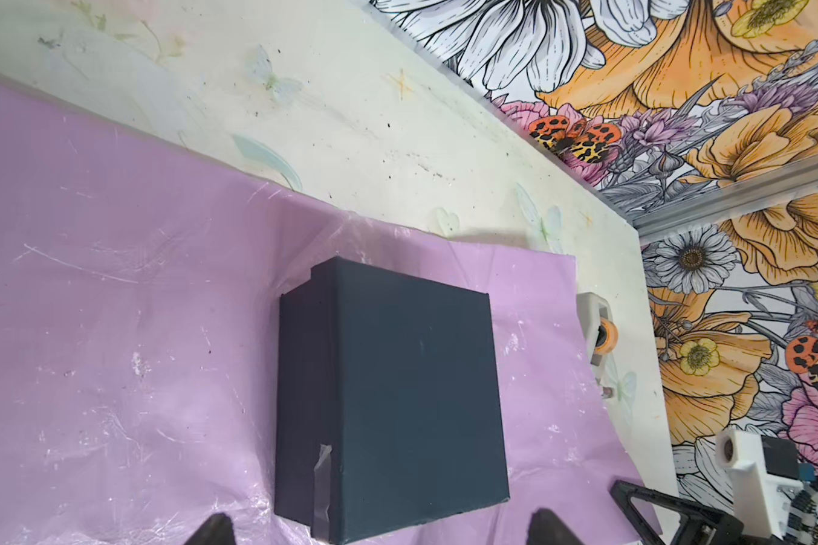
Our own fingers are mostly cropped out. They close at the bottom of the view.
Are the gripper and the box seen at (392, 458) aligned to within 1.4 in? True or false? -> False
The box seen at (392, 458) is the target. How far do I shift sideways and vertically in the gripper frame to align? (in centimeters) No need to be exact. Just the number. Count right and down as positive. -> 1, 7
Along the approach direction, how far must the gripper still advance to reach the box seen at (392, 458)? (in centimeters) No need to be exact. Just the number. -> 9
